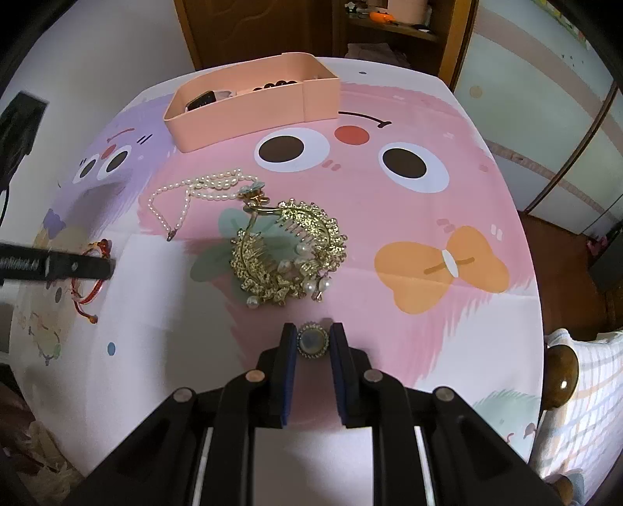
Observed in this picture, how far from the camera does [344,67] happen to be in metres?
0.286

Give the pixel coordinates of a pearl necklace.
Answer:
(195, 195)

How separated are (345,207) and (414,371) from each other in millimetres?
119

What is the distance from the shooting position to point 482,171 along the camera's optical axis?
0.607 feet

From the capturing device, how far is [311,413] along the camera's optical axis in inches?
4.39

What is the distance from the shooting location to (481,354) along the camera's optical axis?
0.118 metres

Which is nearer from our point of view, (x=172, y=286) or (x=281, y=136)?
(x=172, y=286)

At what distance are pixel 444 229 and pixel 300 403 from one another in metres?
0.152

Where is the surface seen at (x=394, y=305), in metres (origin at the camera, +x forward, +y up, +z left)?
(0.135, -0.022, -0.049)

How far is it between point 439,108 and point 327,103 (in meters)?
0.172

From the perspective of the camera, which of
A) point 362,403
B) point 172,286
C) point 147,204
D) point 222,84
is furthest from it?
point 222,84

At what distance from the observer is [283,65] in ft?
0.764

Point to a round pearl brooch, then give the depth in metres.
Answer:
[312,343], 0.125 metres

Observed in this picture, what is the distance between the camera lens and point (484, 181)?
7.02 inches

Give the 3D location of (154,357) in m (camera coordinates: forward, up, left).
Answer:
(0.124, -0.059, 0.103)

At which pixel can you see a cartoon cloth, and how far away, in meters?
[409,218], 0.161 meters

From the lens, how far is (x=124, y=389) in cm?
11.3

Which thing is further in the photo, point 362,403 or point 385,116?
point 385,116

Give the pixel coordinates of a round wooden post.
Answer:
(561, 374)

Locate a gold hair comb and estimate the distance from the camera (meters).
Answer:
(329, 243), 0.148 meters

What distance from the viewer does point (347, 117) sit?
8.53 inches

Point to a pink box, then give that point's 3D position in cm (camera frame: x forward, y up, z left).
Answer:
(249, 101), at (17.5, 15.3, 5.7)

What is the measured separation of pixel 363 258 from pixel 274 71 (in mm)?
290
